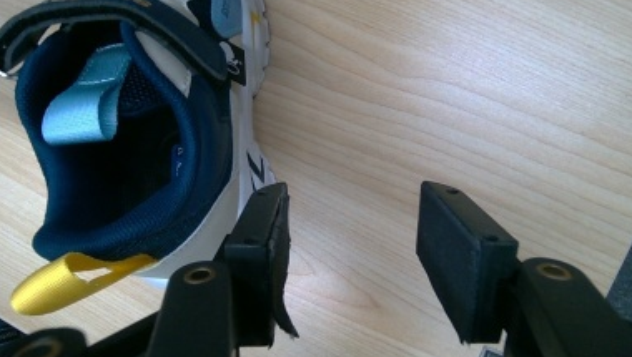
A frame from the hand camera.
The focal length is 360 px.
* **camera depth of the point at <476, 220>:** 8 cm
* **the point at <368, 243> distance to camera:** 20 cm
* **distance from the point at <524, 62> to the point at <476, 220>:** 16 cm
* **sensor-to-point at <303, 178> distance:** 21 cm
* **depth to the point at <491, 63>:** 20 cm
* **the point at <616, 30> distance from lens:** 19 cm
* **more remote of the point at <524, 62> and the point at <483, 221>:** The point at <524, 62>
